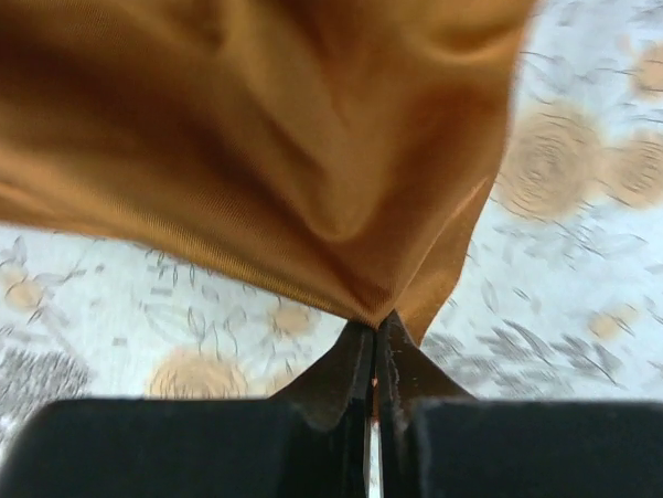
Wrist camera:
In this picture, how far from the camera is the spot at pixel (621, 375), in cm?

20.6 centimeters

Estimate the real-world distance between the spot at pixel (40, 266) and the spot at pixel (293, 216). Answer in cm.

9.9 centimeters

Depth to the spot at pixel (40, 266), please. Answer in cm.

19.3 centimeters

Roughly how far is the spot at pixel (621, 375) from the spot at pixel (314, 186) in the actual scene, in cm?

16.3 centimeters

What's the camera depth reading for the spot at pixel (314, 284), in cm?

18.2 centimeters

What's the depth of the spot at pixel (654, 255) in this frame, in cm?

19.0 centimeters

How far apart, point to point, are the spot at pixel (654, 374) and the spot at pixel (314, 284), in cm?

16.4 centimeters

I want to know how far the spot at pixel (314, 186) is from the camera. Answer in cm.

18.6 centimeters

